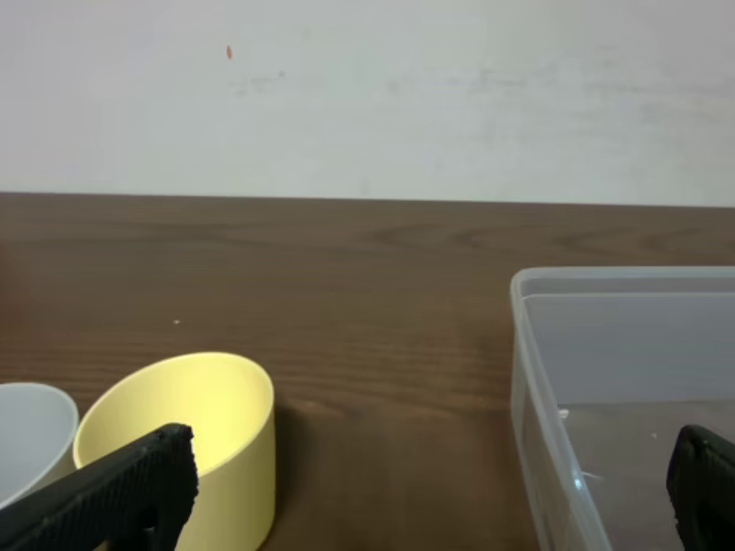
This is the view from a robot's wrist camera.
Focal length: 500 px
### Quick check: the yellow cup at 205,391 or the white cup at 5,426, which is closer to the claw? Use a full sentence.
Given the yellow cup at 205,391 and the white cup at 5,426, the closer one to the gripper is the yellow cup.

